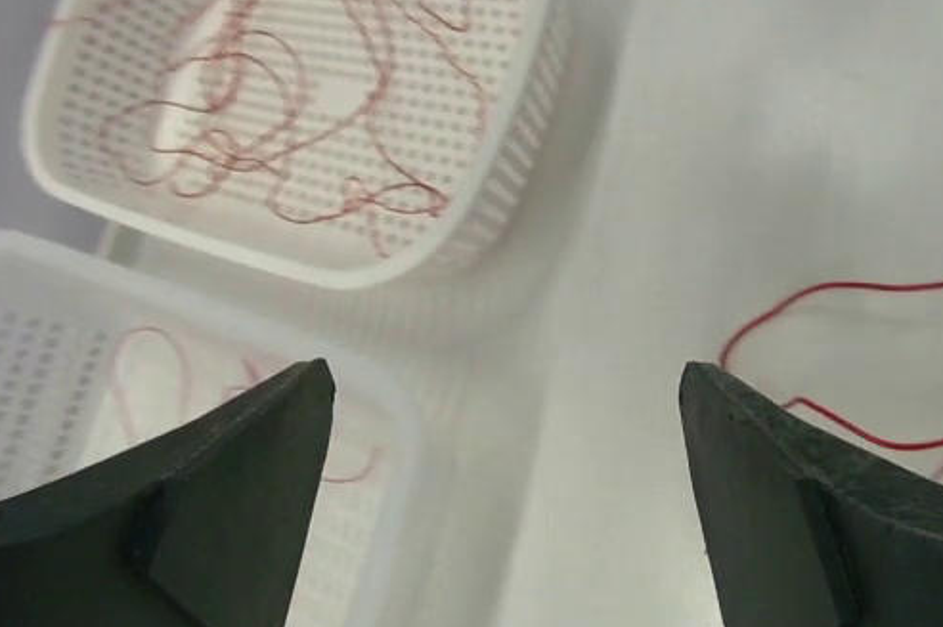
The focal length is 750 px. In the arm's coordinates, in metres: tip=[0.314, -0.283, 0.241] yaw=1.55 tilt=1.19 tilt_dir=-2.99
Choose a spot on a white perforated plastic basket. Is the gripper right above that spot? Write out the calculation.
White perforated plastic basket: at (295, 23)
Where the gripper would land: (716, 443)
Gap right in the picture ~ -0.262 m
Gap up in the picture ~ 0.293 m
Picture right, in the arm's axes = (cos(yaw), sin(yaw)) = (cos(1.55), sin(1.55)) = (0.021, 1.000)
Picture up, in the arm's axes = (-sin(yaw), cos(yaw)) = (-1.000, 0.021)
Move = gap right * picture right + gap up * picture up = -0.262 * (0.021, 1.000) + 0.293 * (-1.000, 0.021) = (-0.299, -0.256) m
Target = tip + move = (0.314, -0.283) + (-0.299, -0.256) = (0.015, -0.539) m
Distance to move = sqrt((-0.299)**2 + (-0.256)**2) = 0.394 m
Lined up (within 0.02 m)? 0.394 >= 0.02, so no
